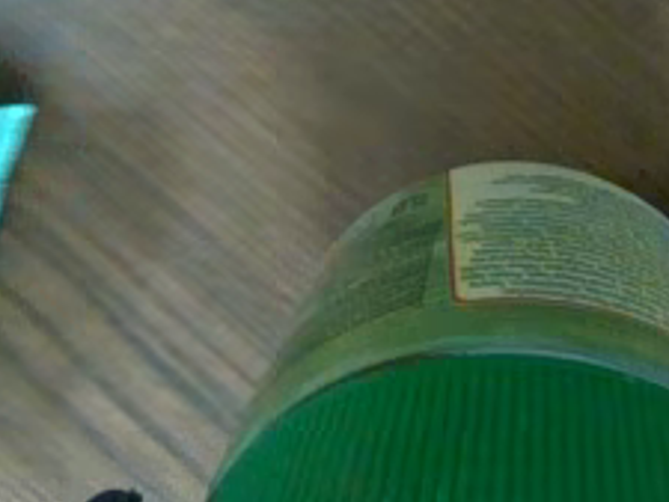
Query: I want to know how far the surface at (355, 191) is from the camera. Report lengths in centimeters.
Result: About 17.2 cm.
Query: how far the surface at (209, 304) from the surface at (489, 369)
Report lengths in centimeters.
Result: About 10.6 cm.
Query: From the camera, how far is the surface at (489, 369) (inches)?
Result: About 3.3 in.
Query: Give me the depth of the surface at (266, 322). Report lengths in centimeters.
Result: About 18.2 cm.
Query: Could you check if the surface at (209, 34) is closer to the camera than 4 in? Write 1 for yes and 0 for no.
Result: 0
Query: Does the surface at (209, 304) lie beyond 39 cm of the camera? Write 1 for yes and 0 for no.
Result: 0
